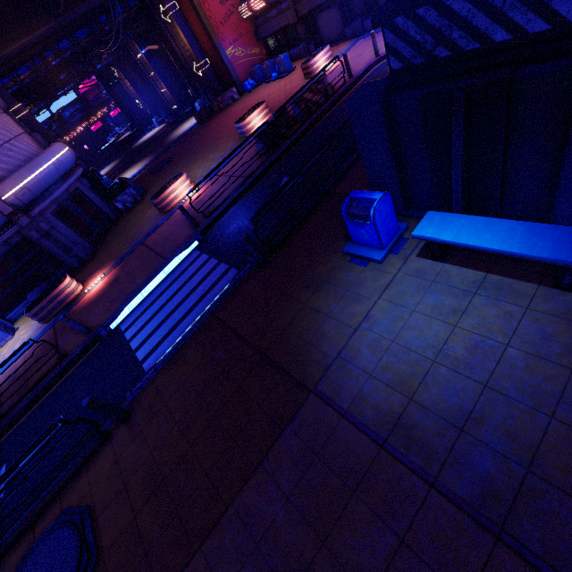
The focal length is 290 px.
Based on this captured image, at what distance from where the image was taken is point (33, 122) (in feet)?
61.1

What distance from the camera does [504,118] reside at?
4.02 m

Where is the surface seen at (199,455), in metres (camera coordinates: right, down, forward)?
(-1.58, 3.11, 5.25)

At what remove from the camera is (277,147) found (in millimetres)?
12875

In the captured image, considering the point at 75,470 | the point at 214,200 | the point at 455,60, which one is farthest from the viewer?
the point at 214,200

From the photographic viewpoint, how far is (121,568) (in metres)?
4.63

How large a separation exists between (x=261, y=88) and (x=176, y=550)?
26925mm

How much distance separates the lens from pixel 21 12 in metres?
16.8

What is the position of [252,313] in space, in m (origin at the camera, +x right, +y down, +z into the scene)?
(-0.82, 0.67, 6.98)

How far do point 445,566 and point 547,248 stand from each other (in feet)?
13.4

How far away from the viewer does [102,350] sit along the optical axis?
31.1 ft

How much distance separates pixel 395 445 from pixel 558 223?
4319 millimetres

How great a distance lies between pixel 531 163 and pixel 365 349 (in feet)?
12.5

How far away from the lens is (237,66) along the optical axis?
934 inches

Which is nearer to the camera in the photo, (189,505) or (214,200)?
(189,505)

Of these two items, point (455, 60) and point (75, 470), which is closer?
point (455, 60)

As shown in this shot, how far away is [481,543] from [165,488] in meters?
4.82

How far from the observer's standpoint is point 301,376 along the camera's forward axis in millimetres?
5301

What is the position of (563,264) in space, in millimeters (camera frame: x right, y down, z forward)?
(3688, -279, 3801)

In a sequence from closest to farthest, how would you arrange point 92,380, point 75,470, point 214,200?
point 75,470 → point 92,380 → point 214,200

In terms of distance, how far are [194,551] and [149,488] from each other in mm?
1543

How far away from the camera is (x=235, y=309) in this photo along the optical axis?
736cm

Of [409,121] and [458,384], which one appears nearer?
[458,384]
